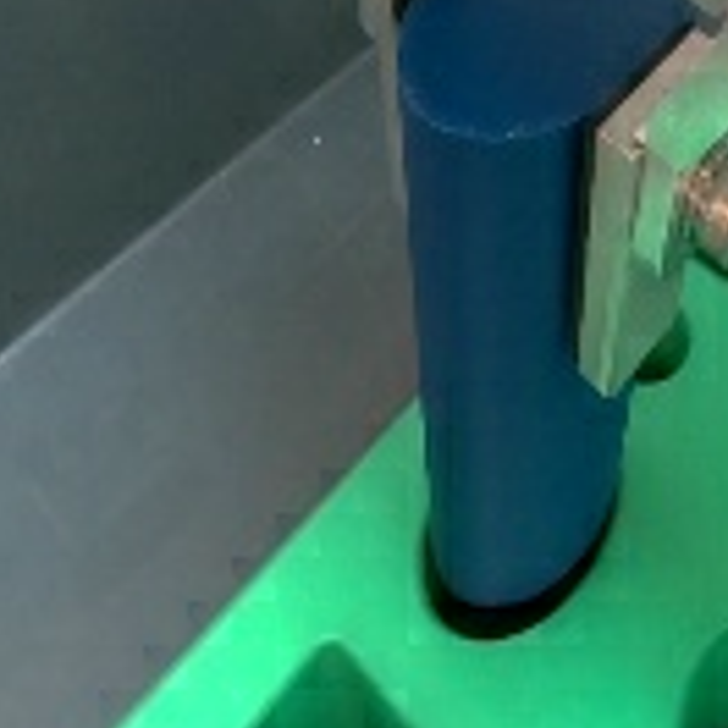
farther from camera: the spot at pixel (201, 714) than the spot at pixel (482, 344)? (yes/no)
yes
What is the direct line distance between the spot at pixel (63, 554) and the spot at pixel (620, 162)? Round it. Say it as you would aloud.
twenty-two centimetres
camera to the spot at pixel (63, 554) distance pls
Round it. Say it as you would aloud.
twenty-seven centimetres
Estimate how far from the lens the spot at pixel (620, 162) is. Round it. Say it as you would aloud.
ten centimetres
